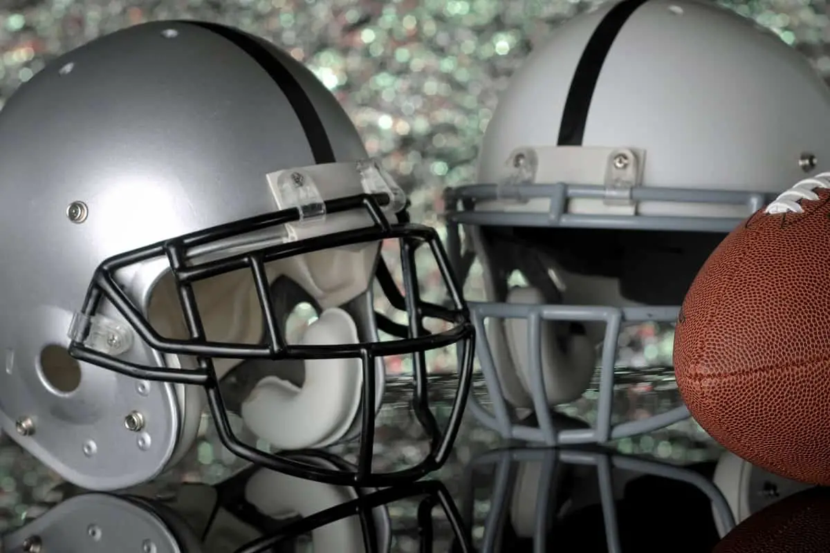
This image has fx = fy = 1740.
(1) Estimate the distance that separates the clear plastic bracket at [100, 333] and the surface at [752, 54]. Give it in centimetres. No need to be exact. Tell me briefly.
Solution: Close to 41 centimeters.
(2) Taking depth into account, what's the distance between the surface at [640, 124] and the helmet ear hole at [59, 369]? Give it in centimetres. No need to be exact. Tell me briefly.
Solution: About 37 centimeters, straight-line.
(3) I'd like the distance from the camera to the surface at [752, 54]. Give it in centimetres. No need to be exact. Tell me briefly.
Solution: Roughly 103 centimeters.
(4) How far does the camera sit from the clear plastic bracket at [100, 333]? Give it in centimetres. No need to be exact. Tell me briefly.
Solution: Roughly 94 centimeters.
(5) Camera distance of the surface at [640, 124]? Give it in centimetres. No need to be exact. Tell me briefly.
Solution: It's about 101 centimeters away.
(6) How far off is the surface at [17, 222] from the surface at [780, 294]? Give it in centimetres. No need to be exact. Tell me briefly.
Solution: I'd say 41 centimeters.
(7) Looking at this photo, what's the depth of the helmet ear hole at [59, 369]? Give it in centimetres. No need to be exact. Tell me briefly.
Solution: That's 101 centimeters.
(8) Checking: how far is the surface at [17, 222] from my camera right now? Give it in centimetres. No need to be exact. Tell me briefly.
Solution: It's 95 centimeters away.
